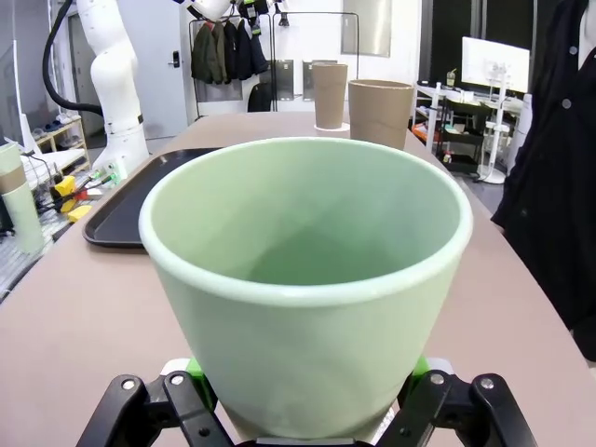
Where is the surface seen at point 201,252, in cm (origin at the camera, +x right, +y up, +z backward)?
(-3.3, -0.7, -10.9)

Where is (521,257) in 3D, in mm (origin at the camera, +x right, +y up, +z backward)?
(389, -42, -497)

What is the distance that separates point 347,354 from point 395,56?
14.065 feet

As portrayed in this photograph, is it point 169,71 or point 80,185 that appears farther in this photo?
point 169,71

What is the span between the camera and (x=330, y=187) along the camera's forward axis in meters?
0.121

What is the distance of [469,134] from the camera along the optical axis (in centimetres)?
257.0

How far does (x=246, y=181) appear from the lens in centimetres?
11.7

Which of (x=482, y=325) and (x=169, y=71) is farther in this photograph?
(x=169, y=71)

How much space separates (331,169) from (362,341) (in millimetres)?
72

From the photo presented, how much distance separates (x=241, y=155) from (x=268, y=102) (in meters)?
3.979

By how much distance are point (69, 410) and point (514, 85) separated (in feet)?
11.081

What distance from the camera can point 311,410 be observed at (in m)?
0.075

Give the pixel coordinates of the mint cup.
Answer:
(307, 278)

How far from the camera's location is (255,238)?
12.7cm

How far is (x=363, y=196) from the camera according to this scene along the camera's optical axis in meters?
0.117

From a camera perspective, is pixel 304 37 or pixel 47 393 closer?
pixel 47 393

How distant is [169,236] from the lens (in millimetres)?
89

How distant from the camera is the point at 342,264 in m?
0.134
